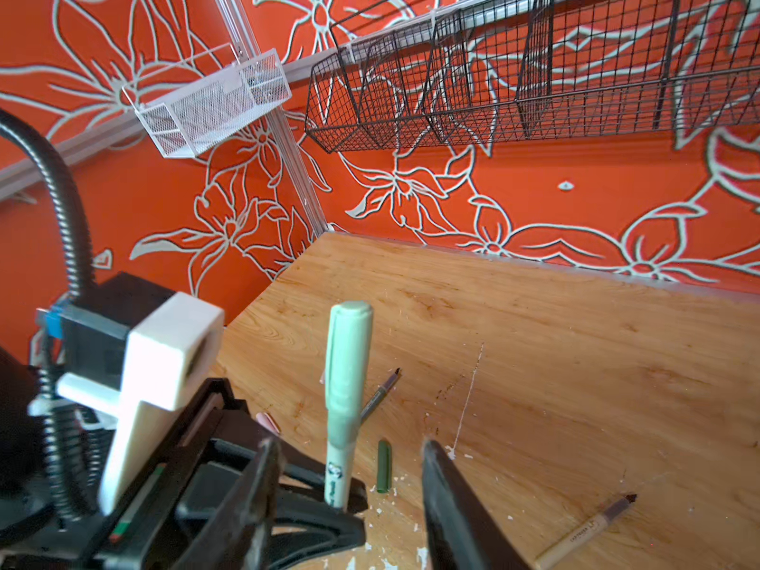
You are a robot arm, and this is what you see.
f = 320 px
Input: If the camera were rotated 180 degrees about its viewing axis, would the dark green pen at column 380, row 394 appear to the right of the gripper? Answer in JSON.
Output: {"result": "no"}
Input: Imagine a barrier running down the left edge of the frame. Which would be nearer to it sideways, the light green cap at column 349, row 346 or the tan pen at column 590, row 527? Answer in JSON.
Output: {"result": "the light green cap"}
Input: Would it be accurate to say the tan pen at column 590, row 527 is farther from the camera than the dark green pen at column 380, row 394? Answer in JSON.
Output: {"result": "no"}
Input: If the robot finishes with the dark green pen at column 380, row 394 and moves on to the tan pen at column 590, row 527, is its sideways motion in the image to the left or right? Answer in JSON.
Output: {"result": "right"}
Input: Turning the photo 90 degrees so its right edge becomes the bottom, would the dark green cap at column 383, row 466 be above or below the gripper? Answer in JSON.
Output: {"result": "below"}
